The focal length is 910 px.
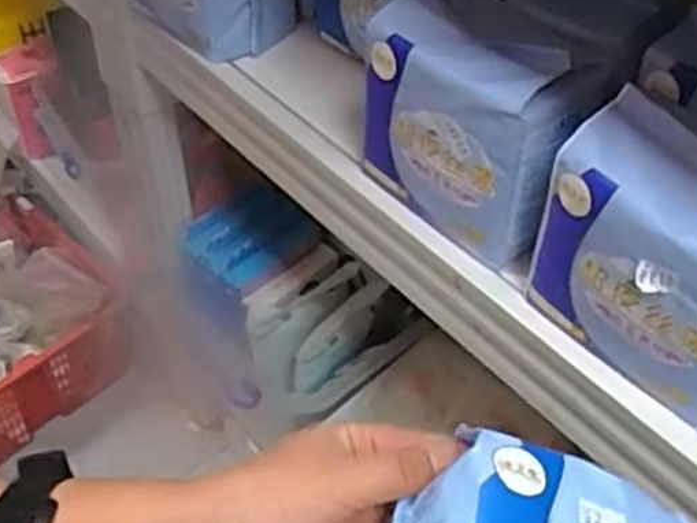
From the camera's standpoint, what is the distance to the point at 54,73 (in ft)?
3.962

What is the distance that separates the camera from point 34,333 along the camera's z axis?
1102 mm

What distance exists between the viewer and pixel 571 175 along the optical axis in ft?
1.470

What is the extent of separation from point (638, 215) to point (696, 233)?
0.090 ft

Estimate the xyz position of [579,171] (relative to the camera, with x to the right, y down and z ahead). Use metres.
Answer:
(0.114, -0.044, 0.445)

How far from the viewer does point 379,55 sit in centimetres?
52.7

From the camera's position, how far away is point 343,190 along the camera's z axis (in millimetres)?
616

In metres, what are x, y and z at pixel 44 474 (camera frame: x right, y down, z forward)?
(-0.133, 0.093, 0.401)

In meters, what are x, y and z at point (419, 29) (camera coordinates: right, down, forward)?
(0.041, -0.133, 0.517)

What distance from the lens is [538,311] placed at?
0.520 metres

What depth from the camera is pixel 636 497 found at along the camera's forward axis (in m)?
0.376

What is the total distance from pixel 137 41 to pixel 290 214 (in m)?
0.247

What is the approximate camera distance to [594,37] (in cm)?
51.6

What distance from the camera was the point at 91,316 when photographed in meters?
1.150

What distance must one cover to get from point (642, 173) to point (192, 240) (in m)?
0.573

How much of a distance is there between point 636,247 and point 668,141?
5.3cm
